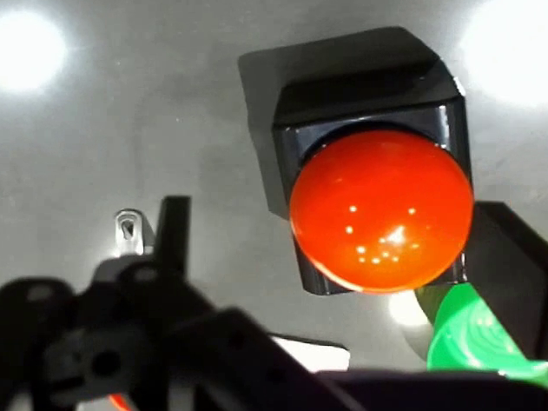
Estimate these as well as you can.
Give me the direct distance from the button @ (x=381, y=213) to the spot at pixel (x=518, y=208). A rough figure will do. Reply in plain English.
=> roughly 18 cm
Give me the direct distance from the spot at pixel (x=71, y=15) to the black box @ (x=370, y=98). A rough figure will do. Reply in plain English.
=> roughly 20 cm
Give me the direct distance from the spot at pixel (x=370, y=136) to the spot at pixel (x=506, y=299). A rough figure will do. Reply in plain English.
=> roughly 15 cm
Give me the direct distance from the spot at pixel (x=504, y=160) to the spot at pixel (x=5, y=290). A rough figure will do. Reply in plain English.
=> roughly 36 cm
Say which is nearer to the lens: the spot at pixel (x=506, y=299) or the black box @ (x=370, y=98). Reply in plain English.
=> That would be the spot at pixel (x=506, y=299).
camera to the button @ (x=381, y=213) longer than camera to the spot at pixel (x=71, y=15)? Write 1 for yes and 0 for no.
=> 0
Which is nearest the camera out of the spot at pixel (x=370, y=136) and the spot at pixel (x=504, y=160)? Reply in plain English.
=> The spot at pixel (x=370, y=136) is closer to the camera.
